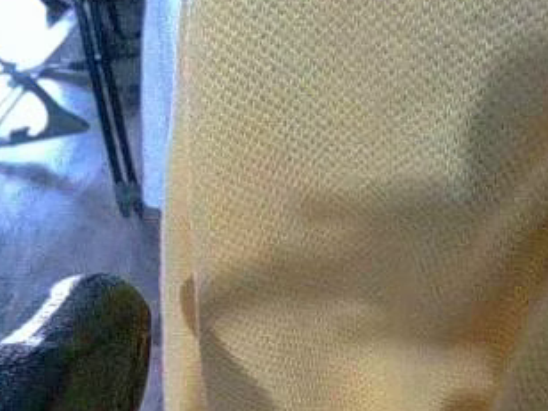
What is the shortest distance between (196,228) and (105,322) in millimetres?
22

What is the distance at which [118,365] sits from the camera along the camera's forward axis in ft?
0.294

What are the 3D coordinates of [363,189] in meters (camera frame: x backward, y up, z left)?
(-0.089, 0.002, -0.011)

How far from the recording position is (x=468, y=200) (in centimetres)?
8.2

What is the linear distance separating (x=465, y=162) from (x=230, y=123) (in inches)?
1.22

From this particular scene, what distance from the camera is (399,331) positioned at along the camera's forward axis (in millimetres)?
99

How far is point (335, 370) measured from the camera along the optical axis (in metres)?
0.109

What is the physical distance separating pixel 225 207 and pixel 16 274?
1.168 metres

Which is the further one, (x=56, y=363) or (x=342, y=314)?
(x=342, y=314)

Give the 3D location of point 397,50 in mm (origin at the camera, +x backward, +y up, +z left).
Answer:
(-79, 17, -13)

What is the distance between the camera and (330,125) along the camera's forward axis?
0.288 ft

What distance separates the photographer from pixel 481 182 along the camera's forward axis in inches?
3.13

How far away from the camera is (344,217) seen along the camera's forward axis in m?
0.093

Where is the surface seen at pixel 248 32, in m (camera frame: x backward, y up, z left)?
(-0.088, 0.020, 0.003)

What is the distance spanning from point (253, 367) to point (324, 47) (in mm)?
53

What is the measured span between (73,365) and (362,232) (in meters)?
0.039

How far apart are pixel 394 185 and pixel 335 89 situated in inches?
0.52

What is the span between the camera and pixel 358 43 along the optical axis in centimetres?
8.2

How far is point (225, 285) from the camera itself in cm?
10.7
